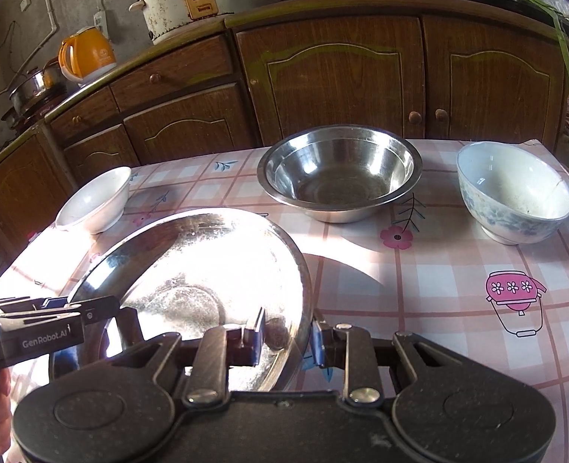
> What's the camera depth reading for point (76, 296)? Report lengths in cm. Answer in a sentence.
The distance from the camera to point (76, 296) is 16.9 centimetres.
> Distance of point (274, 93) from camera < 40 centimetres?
No
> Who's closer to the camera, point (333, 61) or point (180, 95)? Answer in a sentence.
Point (333, 61) and point (180, 95) differ in depth, and the closer of them is point (333, 61).
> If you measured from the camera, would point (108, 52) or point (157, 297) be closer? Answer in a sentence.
In the depth comparison of point (108, 52) and point (157, 297), the closer one is point (157, 297).
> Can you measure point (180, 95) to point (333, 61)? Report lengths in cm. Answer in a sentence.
The Euclidean distance from point (180, 95) to point (333, 61) measures 37.5 centimetres.
